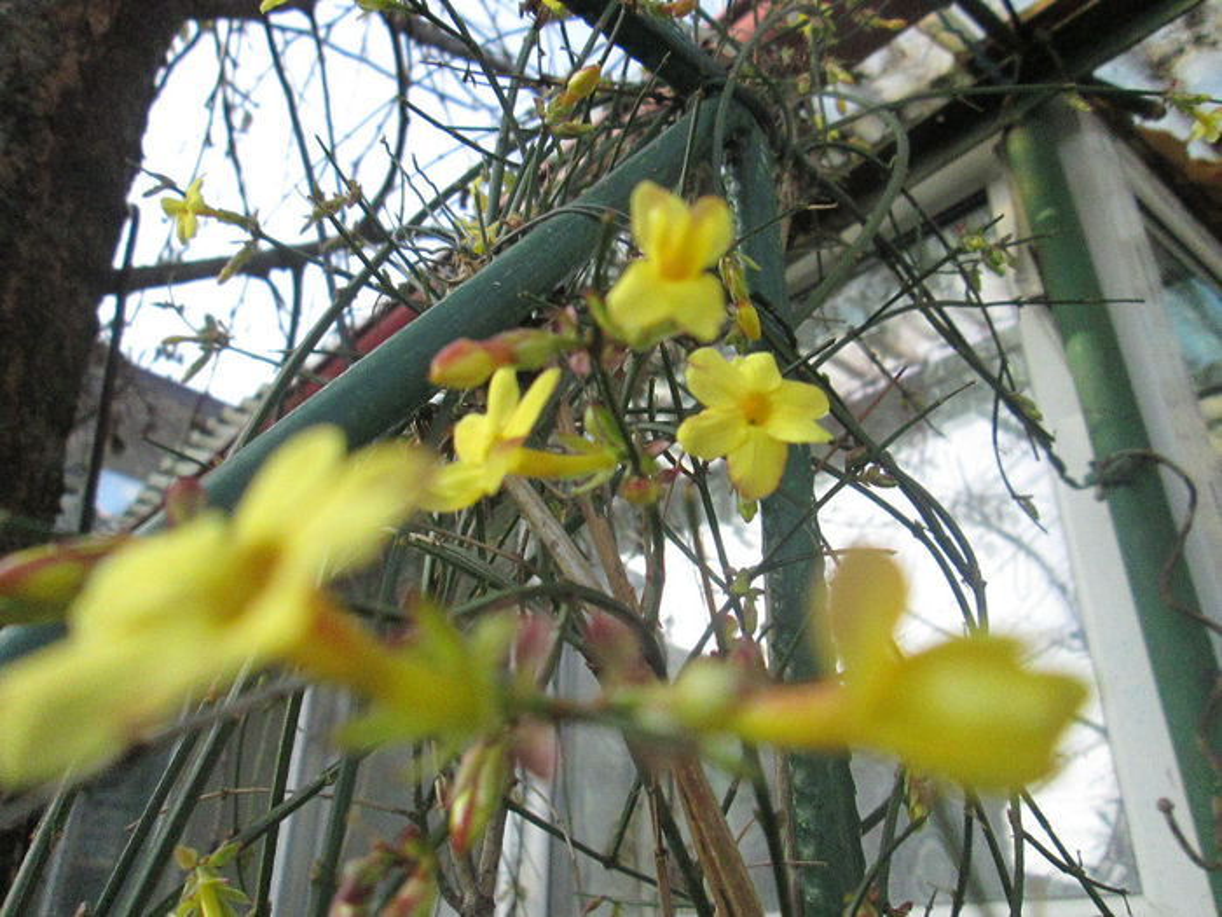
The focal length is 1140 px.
Q: Which is farther away in this picture, the yellow flower near (917, 694) or the flower bud near (477, 792)?
Options: the flower bud | the yellow flower
A: the flower bud
